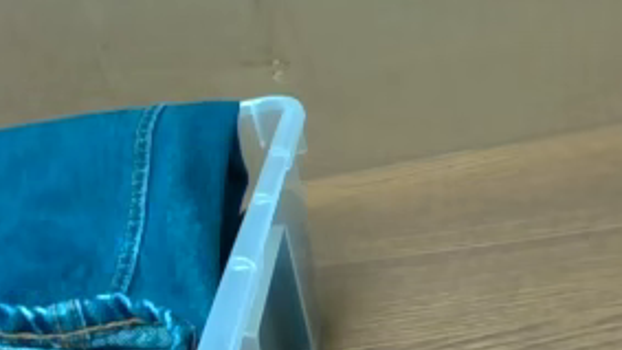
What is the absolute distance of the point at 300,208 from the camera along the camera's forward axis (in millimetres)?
395

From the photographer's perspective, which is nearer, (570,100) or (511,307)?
(511,307)

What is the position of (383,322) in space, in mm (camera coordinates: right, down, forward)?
(45, 90, 431)

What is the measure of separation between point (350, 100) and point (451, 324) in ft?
0.868

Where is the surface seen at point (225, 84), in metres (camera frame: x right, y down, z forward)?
(-0.072, -0.078, 0.631)

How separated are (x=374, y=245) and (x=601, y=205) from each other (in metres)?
0.163

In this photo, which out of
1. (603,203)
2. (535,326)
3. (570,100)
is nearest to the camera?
(535,326)

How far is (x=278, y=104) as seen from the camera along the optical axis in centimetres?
41.4

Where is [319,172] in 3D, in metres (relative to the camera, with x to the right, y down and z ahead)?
(0.010, -0.002, 0.653)

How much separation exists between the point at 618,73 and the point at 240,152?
36.0 centimetres

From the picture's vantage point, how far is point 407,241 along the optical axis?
1.679 ft

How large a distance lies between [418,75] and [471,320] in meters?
0.259

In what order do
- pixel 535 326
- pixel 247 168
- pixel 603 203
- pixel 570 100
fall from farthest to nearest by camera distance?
pixel 570 100
pixel 603 203
pixel 247 168
pixel 535 326

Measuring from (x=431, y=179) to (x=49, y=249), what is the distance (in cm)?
33.7

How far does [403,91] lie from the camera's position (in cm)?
61.4

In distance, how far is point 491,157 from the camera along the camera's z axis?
60.2 cm

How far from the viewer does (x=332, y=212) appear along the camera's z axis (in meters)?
0.585

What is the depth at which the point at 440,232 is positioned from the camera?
1.671 feet

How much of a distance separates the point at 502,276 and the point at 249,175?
0.170 meters

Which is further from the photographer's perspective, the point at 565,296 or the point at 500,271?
the point at 500,271

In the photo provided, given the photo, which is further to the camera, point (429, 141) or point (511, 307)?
point (429, 141)

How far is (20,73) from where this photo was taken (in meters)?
0.648

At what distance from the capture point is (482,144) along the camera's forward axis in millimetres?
623
